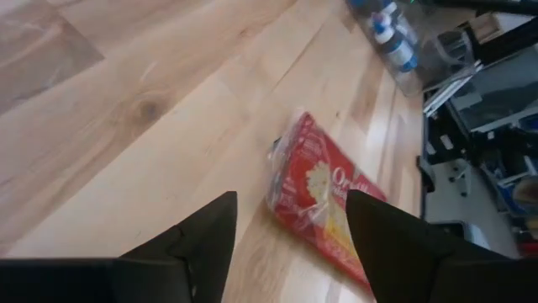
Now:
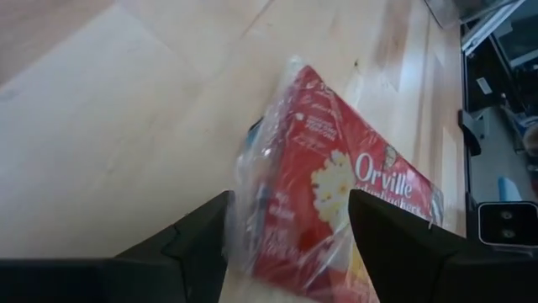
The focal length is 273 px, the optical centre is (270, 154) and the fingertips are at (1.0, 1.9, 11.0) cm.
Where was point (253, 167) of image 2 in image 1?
[275, 162]
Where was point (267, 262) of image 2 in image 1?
[282, 208]
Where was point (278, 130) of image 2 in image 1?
[289, 144]
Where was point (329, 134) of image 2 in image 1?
[317, 151]
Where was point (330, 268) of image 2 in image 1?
[314, 223]
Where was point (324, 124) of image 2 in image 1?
[315, 145]
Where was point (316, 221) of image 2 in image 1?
[308, 196]
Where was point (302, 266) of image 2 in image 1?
[299, 215]
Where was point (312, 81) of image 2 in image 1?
[308, 120]
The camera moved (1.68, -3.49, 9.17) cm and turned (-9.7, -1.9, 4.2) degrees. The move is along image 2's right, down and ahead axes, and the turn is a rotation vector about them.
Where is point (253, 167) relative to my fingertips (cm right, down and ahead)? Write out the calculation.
In image 1: (275, 162)
Lens distortion: small
With the camera's turn undone = (275, 162) rotated by (9.7, 1.9, -4.2) degrees = (283, 115)
Parallax in y = 115 - 167 = -52 px
Pixels from centre = 115 - 154 = -39 px
Depth = (focal length * move down - pixels from centre * move ahead) / parallax = (273 * (-3.49) - (-39) * 9.17) / (-52) = (-952.77 - (-357.63)) / (-52) = -595.14 / (-52) = 11.4 cm
Right of the camera = (x - centre x) * depth / focal length = (253 - 270) * 11.4 / 273 = -0.7 cm
Down from the camera = (y - centre y) * depth / focal length = (167 - 154) * 11.4 / 273 = 0.5 cm
From the fingertips = (right, down, depth) - fingertips = (-0.7, 0.5, 11.4) - (1.0, 1.9, 11.0) = (-1.7, -1.4, 0.4) cm
Between the fingers? maybe
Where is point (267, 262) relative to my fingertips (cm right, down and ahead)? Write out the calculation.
In image 1: (282, 208)
Lens distortion: small
With the camera's turn undone = (282, 208) rotated by (9.7, 1.9, -4.2) degrees = (293, 160)
Parallax in y = 160 - 262 = -102 px
Pixels from centre = 160 - 154 = 6 px
Depth = (focal length * move down - pixels from centre * move ahead) / parallax = (273 * (-3.49) - 6 * 9.17) / (-102) = (-952.77 - 55.02) / (-102) = -1007.79 / (-102) = 9.9 cm
Right of the camera = (x - centre x) * depth / focal length = (267 - 270) * 9.9 / 273 = -0.1 cm
Down from the camera = (y - centre y) * depth / focal length = (262 - 154) * 9.9 / 273 = 3.9 cm
From the fingertips = (right, down, depth) - fingertips = (-0.1, 3.9, 9.9) - (1.0, 1.9, 11.0) = (-1.1, 2.0, -1.1) cm
Between the fingers? maybe
